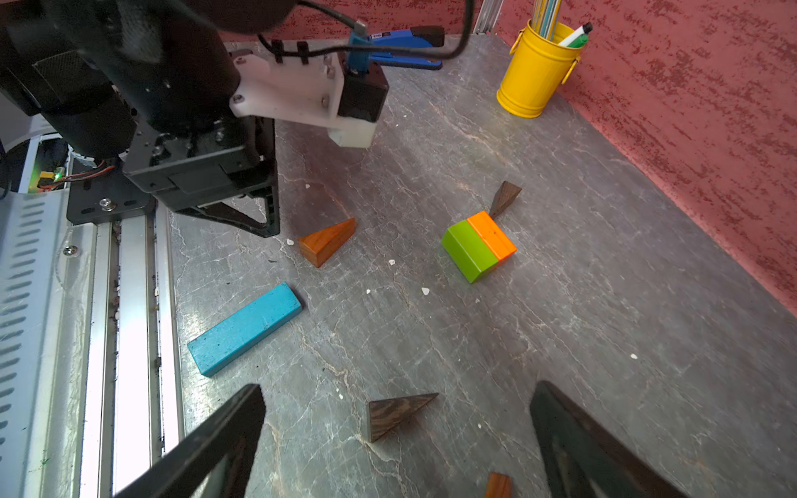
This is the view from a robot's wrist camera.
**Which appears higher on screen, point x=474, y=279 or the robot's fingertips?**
point x=474, y=279

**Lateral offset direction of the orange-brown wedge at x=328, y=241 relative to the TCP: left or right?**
left

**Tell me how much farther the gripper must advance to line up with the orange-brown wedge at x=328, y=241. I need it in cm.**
about 19.6 cm

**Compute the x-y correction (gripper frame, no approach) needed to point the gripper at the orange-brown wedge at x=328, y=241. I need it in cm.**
left 7.0 cm, down 3.9 cm

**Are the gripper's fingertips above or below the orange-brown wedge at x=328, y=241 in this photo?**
below

